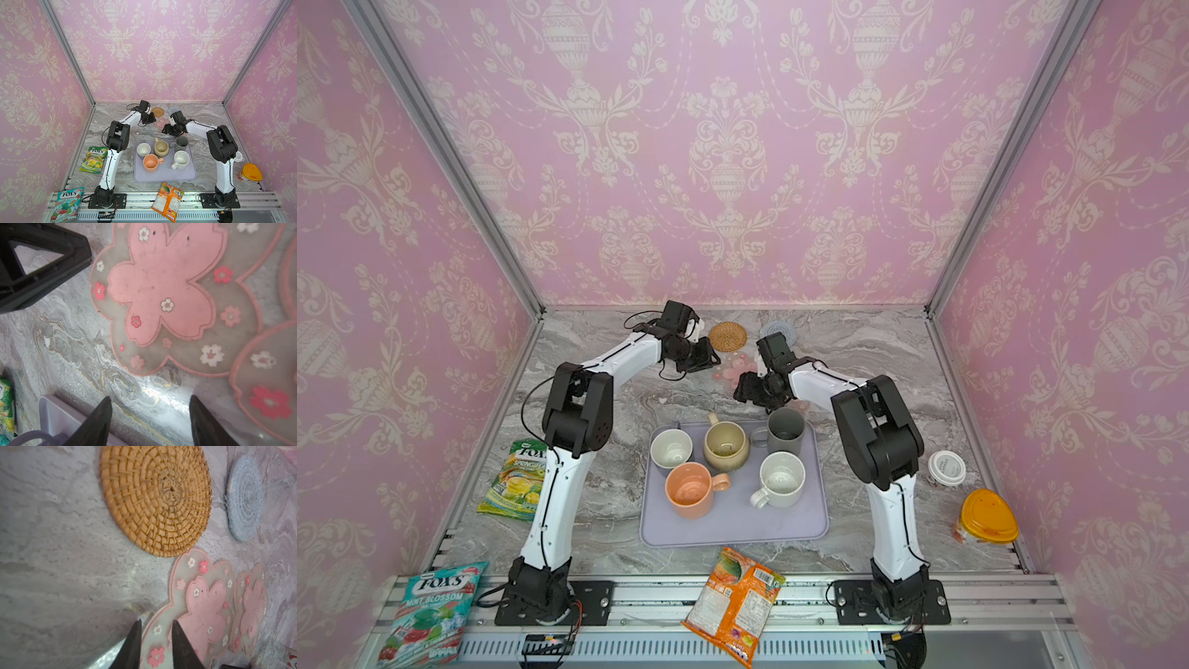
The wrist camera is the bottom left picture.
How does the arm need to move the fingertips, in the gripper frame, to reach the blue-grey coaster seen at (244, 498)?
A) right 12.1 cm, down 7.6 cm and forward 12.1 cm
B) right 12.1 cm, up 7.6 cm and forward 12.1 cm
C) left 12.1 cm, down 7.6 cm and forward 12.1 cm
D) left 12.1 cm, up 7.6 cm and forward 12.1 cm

B

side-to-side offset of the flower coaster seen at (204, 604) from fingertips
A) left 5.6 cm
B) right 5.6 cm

B

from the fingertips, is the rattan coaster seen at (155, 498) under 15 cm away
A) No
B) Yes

B

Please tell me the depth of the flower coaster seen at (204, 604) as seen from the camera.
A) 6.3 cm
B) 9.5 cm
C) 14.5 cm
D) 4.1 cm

C

